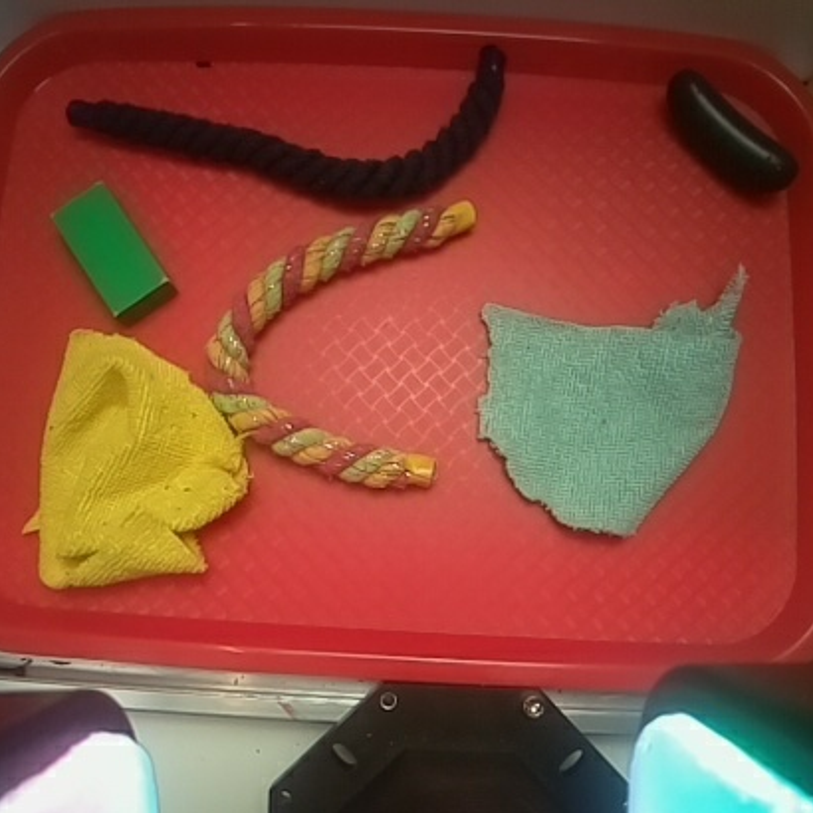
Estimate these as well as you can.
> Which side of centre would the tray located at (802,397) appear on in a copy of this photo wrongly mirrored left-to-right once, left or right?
left
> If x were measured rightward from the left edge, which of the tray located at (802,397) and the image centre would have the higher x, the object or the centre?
the object
